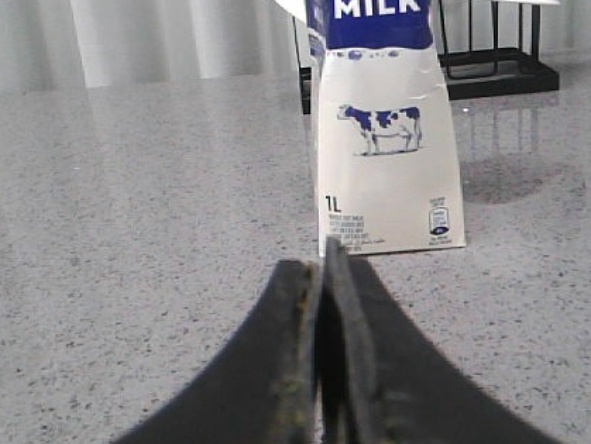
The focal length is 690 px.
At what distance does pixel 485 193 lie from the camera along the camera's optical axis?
1.368ft

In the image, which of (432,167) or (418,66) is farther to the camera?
(432,167)

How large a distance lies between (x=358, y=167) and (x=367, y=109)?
0.030 metres

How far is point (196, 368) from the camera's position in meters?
0.290

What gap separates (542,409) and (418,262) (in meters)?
0.111

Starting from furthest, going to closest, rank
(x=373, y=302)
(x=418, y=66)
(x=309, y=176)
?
(x=309, y=176) > (x=418, y=66) > (x=373, y=302)

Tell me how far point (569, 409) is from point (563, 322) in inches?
2.11

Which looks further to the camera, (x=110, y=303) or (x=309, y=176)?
(x=309, y=176)

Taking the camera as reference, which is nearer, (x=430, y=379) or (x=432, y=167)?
(x=430, y=379)

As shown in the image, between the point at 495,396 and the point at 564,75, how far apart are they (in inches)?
19.00

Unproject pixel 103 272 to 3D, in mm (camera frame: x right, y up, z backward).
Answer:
(-100, -26, -375)

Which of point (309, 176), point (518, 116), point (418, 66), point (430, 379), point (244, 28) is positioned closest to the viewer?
point (430, 379)

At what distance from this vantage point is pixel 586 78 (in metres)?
0.636

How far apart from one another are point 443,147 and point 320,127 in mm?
59

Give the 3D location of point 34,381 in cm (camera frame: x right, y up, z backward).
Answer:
(-10.5, -6.3, -29.5)

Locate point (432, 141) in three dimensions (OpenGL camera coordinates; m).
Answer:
(0.065, 0.038, -0.325)

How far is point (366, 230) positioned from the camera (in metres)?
0.349

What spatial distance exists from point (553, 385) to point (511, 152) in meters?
0.246

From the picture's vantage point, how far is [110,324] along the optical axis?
12.87 inches

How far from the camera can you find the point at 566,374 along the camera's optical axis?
0.866ft

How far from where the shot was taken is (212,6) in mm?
741

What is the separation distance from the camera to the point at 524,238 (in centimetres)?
36.1

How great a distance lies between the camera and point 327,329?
107 millimetres
